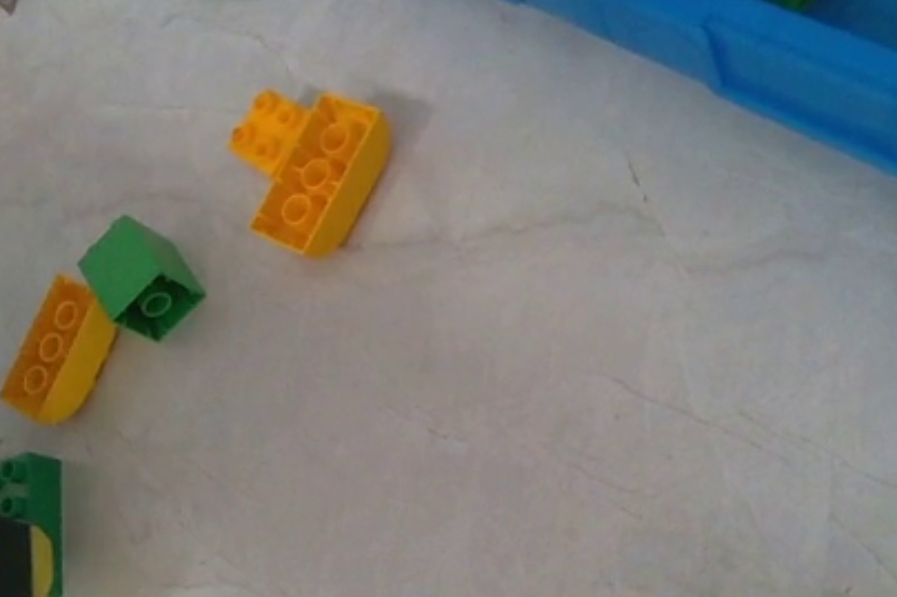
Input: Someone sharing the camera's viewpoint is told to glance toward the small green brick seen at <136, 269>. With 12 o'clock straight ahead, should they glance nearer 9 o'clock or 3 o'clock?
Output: 9 o'clock
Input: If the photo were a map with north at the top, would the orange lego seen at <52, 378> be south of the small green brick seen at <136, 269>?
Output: yes
